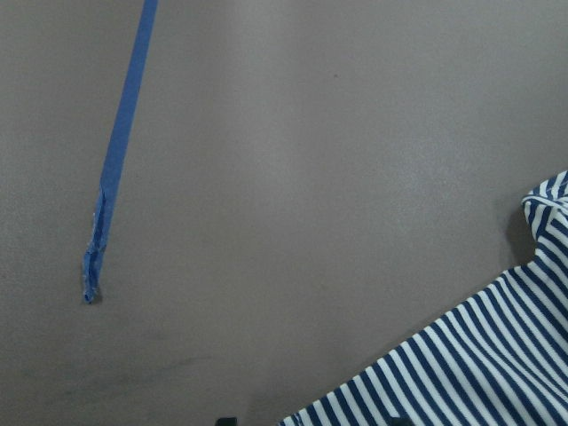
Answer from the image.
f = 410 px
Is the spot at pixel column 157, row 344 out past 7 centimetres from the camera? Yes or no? yes
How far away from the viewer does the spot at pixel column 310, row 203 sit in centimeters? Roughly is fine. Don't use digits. twenty-one centimetres
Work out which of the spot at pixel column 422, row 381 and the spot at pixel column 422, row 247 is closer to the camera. the spot at pixel column 422, row 381
